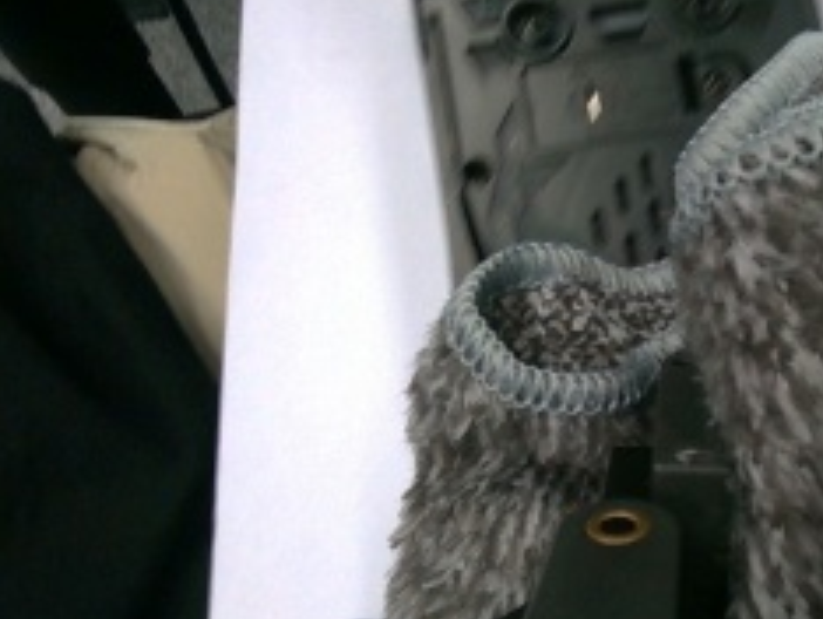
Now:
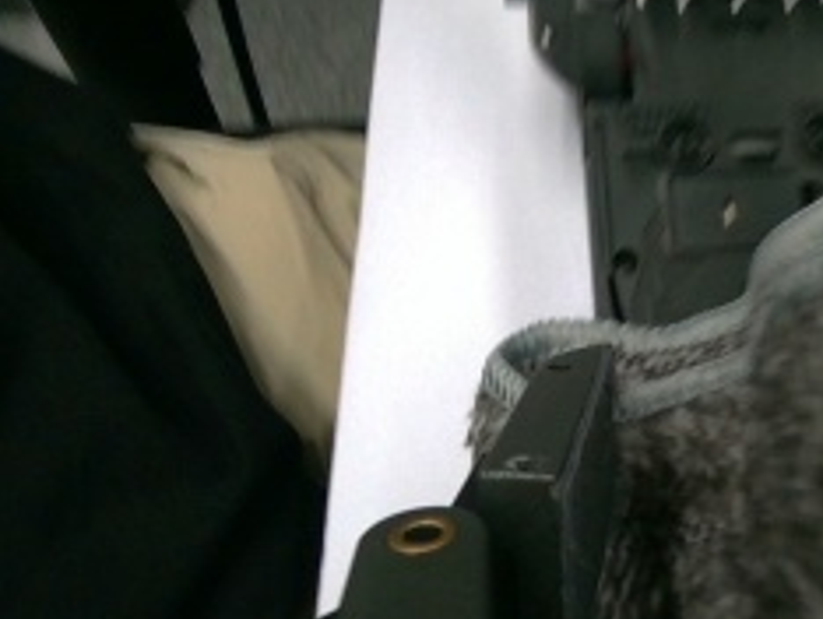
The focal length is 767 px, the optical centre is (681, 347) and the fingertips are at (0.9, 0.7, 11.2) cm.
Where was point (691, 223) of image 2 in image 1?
[549, 119]
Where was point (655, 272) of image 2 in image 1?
[512, 181]
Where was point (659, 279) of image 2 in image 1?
[516, 189]
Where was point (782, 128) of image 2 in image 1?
out of view
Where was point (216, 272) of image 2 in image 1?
[148, 251]
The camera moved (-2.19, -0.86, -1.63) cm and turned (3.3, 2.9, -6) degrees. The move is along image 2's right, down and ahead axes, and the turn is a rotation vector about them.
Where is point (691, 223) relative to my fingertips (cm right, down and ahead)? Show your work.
Same point in image 1: (549, 119)
Lens distortion: small
With the camera's turn undone = (549, 119) rotated by (-3.3, -2.9, 6) degrees = (533, 150)
Shift in x = 533 - 691 = -158 px
Pixels from centre = 533 - 681 = -148 px
Depth = (focal length · move right - pixels from centre · move ahead) / shift = (767 · (-2.19) - (-148) · (-1.63)) / (-158) = (-1679.73 - 241.24) / (-158) = -1920.97 / (-158) = 12.2 cm
Right of the camera = (x - centre x) · depth / focal length = (691 - 681) · 12.2 / 767 = 0.2 cm
Down from the camera = (y - centre y) · depth / focal length = (223 - 347) · 12.2 / 767 = -2.0 cm
From the fingertips = (right, down, depth) - fingertips = (0.2, -2.0, 12.2) - (0.9, 0.7, 11.2) = (-0.7, -2.7, 1.0) cm
If I closed now, would that point be between the fingertips? no
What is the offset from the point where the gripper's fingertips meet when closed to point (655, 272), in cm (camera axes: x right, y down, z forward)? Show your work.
Same point in image 1: (512, 181)
Lens distortion: small
With the camera's turn undone = (512, 181) rotated by (-3.3, -2.9, 6) degrees = (489, 206)
Shift in x = 489 - 655 = -166 px
Pixels from centre = 489 - 681 = -192 px
Depth = (focal length · move right - pixels from centre · move ahead) / shift = (767 · (-2.19) - (-192) · (-1.63)) / (-166) = (-1679.73 - 312.96) / (-166) = -1992.69 / (-166) = 12.0 cm
Right of the camera = (x - centre x) · depth / focal length = (655 - 681) · 12.0 / 767 = -0.4 cm
Down from the camera = (y - centre y) · depth / focal length = (272 - 347) · 12.0 / 767 = -1.2 cm
From the fingertips = (right, down, depth) - fingertips = (-0.4, -1.2, 12.0) - (0.9, 0.7, 11.2) = (-1.3, -1.9, 0.8) cm
If I closed now, would that point be between the fingertips? maybe
